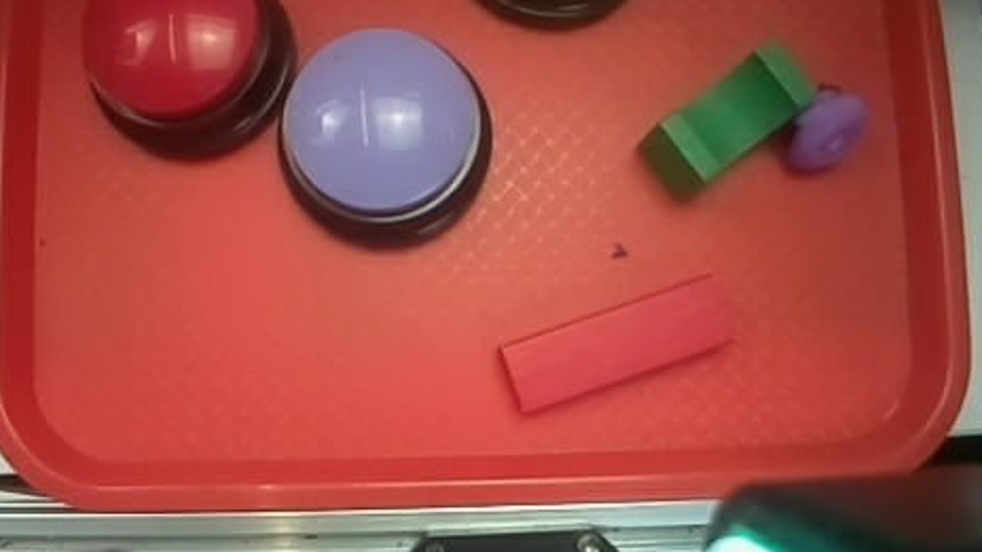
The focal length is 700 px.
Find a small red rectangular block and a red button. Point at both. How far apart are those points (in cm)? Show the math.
Small red rectangular block: pixel (614, 343), depth ≈ 27.9 cm
Red button: pixel (180, 37), depth ≈ 26.4 cm
Difference in the image plane ≈ 20.7 cm
Depth difference = 27.9 - 26.4 = 1.5 cm
Straight-line distance = √(difference in the image plane² + depth difference²) = √(20.7² + 1.5²) = 20.8 cm
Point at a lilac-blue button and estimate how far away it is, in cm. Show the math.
Location: (384, 132)
Opposite edges: (282, 123), (483, 132)
Size in pixels = √((483 - 282)² + (132 - 123)²) = 201 px
Actual size ≈ 7.7 cm
Distance from the camera = focal length · actual size / size in pixels = 700 · 7.7 / 201 = 26.8 cm
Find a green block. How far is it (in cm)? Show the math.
Location: (724, 117)
Opposite edges: (657, 174), (799, 67)
Size in pixels = √((799 - 657)² + (174 - 67)²) = 178 px
Actual size ≈ 6.7 cm
Distance from the camera = focal length · actual size / size in pixels = 700 · 6.7 / 178 = 26.3 cm
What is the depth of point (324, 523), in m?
0.28
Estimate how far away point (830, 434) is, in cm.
29.0
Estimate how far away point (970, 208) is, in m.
0.30
